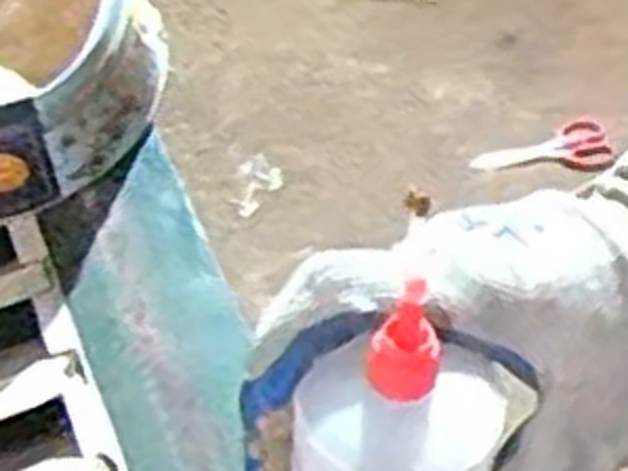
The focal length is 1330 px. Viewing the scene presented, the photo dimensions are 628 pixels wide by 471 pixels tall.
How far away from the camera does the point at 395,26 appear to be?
1.814m

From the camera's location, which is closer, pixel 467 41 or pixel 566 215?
pixel 566 215

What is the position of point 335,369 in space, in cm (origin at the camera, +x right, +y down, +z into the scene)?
(0.5, 3.4, 33.9)

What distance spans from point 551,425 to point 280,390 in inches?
2.86

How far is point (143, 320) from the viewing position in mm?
461

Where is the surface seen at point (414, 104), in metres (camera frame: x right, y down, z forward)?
(0.131, -0.170, 1.721)

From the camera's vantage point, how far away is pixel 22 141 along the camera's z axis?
18.18 inches

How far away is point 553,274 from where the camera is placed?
34.9 centimetres

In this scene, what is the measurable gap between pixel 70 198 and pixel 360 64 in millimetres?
1287

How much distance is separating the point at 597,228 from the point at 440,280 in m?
0.053

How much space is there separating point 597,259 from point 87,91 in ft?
0.655

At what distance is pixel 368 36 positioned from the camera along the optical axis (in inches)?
70.47

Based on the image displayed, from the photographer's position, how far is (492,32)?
183.6 cm

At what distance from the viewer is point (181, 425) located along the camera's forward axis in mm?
435

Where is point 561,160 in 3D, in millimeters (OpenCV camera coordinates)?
(300, -91, 1613)

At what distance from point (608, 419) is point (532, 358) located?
2.7 centimetres

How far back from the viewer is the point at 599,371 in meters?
0.351

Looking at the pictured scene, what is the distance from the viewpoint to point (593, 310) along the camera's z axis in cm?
34.9

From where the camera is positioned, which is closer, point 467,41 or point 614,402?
point 614,402

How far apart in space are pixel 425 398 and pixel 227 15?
1.461 metres
